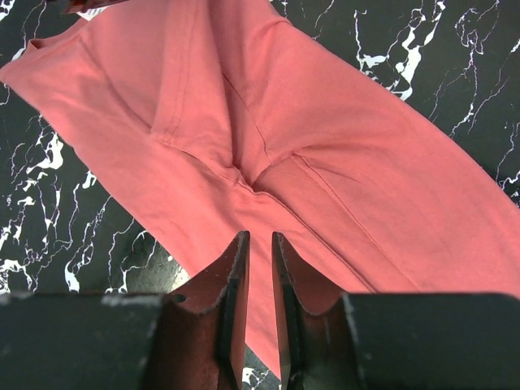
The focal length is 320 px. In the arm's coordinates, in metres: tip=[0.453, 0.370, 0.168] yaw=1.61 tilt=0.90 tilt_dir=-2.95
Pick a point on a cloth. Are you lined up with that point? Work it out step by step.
Cloth: at (221, 125)
Where the gripper would land if it went straight down: (292, 221)
Gap right in the image ≈ -0.064 m
Gap up in the image ≈ 0.090 m
Image right, in the arm's axes = (cos(yaw), sin(yaw)) = (cos(1.61), sin(1.61)) = (-0.039, 0.999)
Image up, in the arm's axes = (-sin(yaw), cos(yaw)) = (-0.999, -0.039)
Move = gap right × image right + gap up × image up = -0.064 × (-0.039, 0.999) + 0.090 × (-0.999, -0.039) = (-0.087, -0.067) m
New position = tip + move = (0.453, 0.370) + (-0.087, -0.067) = (0.366, 0.303) m
Length of the move = √((-0.087)² + (-0.067)²) = 0.110 m
Lined up (within 0.02 m)? 0.110 ≥ 0.02, so no
